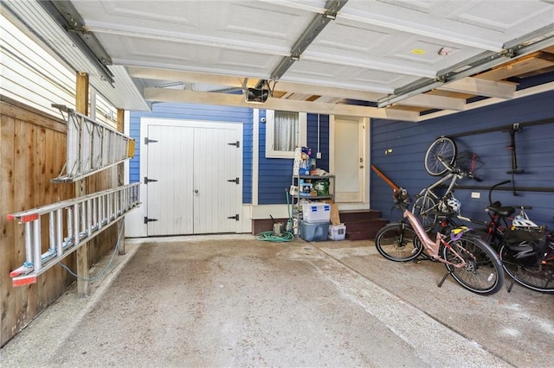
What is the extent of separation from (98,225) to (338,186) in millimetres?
4838

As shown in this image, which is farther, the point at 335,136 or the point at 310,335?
the point at 335,136

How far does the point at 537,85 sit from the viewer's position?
3.30m

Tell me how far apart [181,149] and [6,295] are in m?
3.65

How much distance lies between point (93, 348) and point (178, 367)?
682 millimetres

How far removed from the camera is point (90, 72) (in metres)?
2.58

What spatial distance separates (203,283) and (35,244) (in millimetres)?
1730

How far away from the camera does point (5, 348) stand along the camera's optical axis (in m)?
1.82

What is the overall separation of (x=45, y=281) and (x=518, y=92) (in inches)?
224

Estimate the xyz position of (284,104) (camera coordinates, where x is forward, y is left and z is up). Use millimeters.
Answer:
(3877, -107, 1160)

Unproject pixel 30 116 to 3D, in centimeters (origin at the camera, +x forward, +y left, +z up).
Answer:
(211, 194, 54)

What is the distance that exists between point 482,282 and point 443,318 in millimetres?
1216

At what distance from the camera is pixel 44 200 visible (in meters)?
2.32

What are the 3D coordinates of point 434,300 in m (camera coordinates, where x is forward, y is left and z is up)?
(2.63, -1.55, -1.15)

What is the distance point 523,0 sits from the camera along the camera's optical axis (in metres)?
1.56

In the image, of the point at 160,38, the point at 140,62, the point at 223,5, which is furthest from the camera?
the point at 140,62

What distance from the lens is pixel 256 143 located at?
5.45m

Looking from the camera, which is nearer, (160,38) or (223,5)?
(223,5)

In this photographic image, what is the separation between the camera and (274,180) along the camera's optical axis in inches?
221

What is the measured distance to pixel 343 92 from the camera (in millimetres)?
3488

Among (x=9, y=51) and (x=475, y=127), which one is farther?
(x=475, y=127)

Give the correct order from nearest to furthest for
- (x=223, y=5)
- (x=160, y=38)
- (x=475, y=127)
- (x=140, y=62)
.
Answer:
(x=223, y=5), (x=160, y=38), (x=140, y=62), (x=475, y=127)

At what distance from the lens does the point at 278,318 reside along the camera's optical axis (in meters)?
2.28
